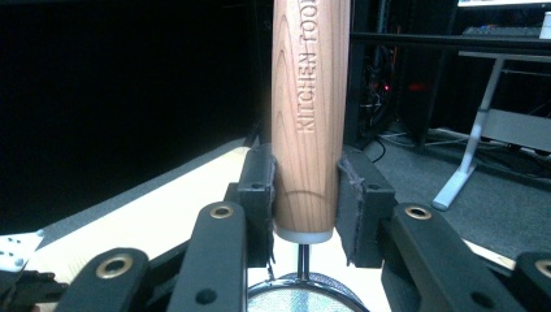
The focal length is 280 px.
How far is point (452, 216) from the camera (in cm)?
122.1
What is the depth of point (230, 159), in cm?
67.2
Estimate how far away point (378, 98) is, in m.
1.80
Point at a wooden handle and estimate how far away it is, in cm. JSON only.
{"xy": [311, 21], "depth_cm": 8.2}
